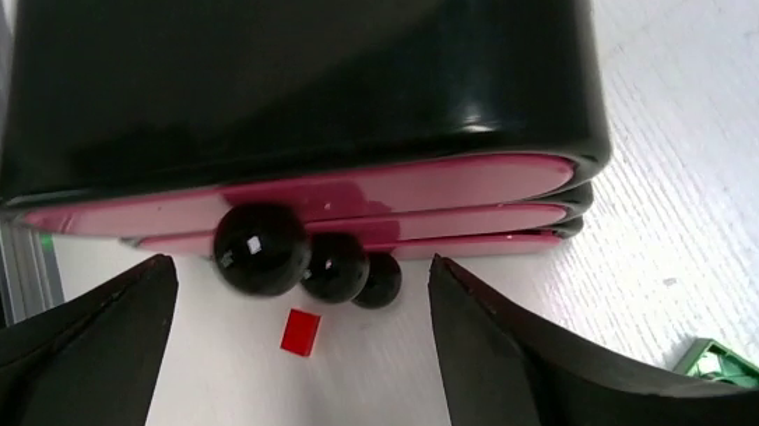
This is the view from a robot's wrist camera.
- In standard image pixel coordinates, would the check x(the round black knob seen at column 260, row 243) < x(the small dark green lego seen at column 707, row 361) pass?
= yes
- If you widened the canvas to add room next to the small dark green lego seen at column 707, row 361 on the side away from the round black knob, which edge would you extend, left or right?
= right
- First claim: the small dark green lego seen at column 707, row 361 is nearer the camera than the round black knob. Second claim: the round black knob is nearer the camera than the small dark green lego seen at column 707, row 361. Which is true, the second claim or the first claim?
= the second claim
